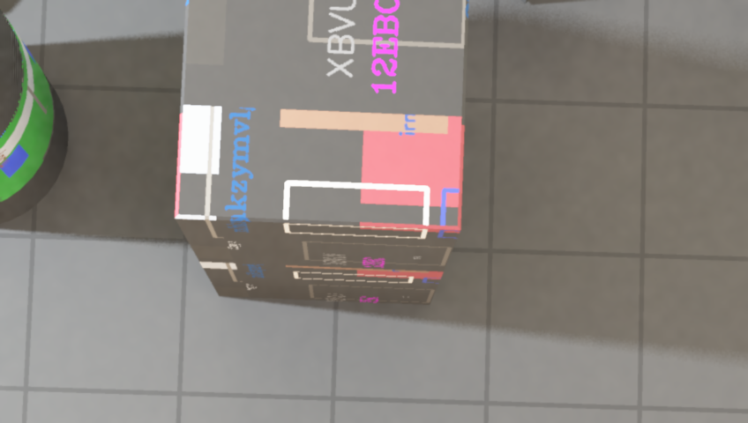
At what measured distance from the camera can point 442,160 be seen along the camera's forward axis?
0.59 m

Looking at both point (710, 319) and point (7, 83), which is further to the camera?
point (710, 319)

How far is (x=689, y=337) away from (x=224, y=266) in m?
0.18

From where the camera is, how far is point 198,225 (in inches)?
23.63

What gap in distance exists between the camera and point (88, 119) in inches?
31.67

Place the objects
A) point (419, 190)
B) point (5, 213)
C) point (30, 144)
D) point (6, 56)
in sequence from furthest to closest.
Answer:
point (5, 213)
point (30, 144)
point (6, 56)
point (419, 190)

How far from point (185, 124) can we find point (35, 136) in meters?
0.15

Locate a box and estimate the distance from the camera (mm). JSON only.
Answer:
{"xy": [323, 145], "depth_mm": 590}

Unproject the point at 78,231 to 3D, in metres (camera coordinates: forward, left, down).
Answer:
(0.800, 0.098, 0.007)

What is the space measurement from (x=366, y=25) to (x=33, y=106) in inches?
6.15

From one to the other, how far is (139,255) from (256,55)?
0.22 meters

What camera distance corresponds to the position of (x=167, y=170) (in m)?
0.80

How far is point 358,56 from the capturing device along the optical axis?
59.3 centimetres

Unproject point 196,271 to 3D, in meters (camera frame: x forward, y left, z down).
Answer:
(0.799, 0.059, 0.020)

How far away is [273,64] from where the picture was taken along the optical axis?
0.59 metres

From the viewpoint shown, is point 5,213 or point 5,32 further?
point 5,213

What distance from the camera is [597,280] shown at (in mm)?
800

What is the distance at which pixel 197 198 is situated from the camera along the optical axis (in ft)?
1.93
